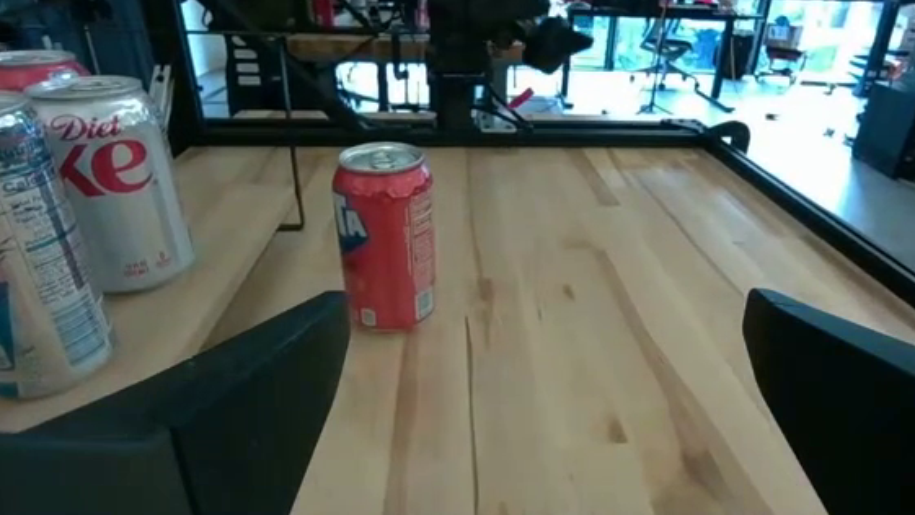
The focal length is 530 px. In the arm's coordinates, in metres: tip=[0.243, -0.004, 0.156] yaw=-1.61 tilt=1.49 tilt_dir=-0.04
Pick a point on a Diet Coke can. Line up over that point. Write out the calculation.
Diet Coke can: pixel (97, 110)
Where the gripper would land: below the image
Gap right in the image ≈ -0.231 m
Gap up in the image ≈ 0.195 m
Image right, in the arm's axes = (cos(yaw), sin(yaw)) = (cos(-1.61), sin(-1.61)) = (-0.039, -0.999)
Image up, in the arm's axes = (-sin(yaw), cos(yaw)) = (0.999, -0.039)
Move = gap right × image right + gap up × image up = -0.231 × (-0.039, -0.999) + 0.195 × (0.999, -0.039) = (0.204, 0.223) m
New position = tip + move = (0.243, -0.004) + (0.204, 0.223) = (0.447, 0.219) m
Distance to move = √(0.204² + 0.223²) = 0.302 m
Already lined up (within 0.02 m)? 0.302 ≥ 0.02, so no
